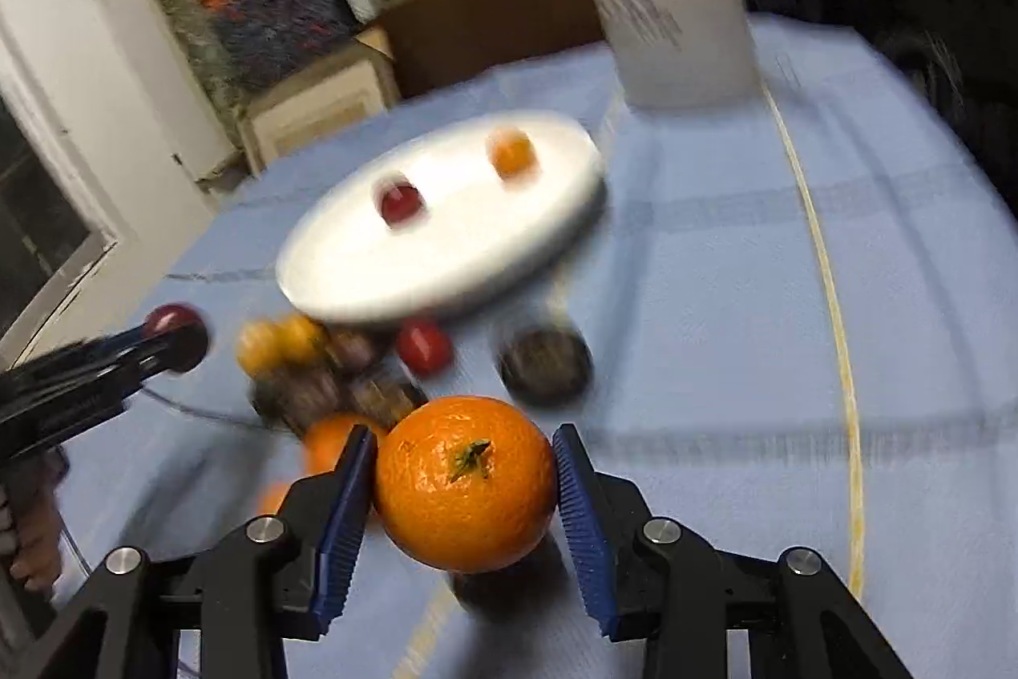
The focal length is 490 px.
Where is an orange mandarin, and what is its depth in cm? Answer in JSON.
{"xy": [467, 484], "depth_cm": 9.9}
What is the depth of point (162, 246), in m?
1.336
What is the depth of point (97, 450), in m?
0.372
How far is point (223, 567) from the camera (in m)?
0.064
